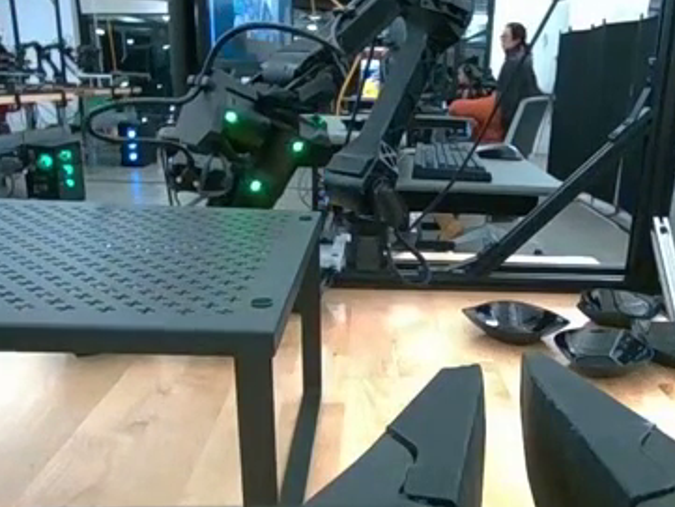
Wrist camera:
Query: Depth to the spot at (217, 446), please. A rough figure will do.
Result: about 17 inches
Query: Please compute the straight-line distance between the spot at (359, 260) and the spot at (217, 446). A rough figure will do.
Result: about 15 inches
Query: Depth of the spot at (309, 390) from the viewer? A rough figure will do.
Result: about 18 inches
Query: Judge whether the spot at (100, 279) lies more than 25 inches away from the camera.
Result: no
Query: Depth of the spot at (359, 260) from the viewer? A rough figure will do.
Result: about 31 inches
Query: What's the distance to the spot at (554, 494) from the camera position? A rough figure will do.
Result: about 3 inches
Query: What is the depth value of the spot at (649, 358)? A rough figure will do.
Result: about 21 inches
